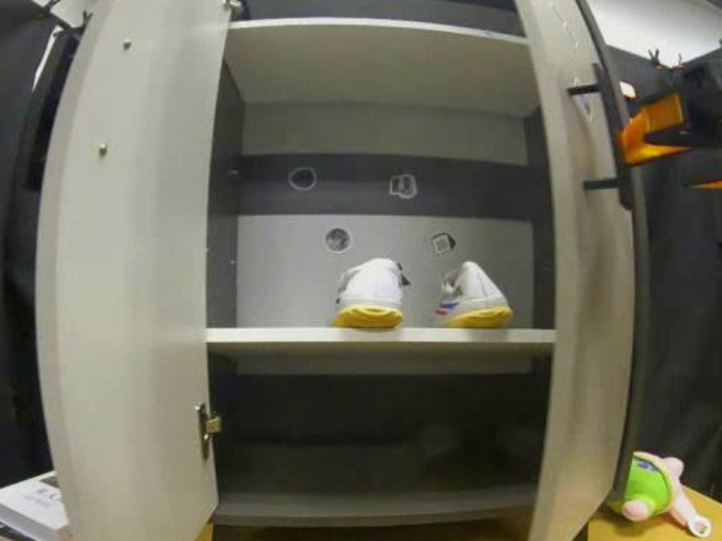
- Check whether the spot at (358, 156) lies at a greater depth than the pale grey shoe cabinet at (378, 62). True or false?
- True
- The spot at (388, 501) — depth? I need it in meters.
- 0.400 meters
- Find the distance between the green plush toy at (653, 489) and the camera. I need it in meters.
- 0.458 meters
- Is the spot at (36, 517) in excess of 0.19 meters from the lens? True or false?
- True
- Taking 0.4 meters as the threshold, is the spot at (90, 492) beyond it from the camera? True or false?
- False
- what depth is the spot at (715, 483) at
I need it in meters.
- 0.861 meters
